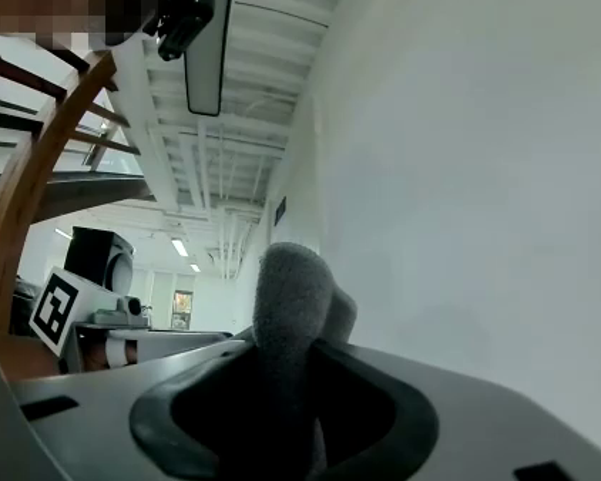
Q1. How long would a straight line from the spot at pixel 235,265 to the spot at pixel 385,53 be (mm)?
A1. 4799

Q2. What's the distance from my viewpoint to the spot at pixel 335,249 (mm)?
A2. 682

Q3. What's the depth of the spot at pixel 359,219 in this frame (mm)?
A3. 574

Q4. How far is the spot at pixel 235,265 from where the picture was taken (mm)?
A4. 4803

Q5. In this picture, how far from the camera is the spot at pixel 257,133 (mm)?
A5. 1573

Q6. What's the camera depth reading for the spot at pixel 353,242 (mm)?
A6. 586

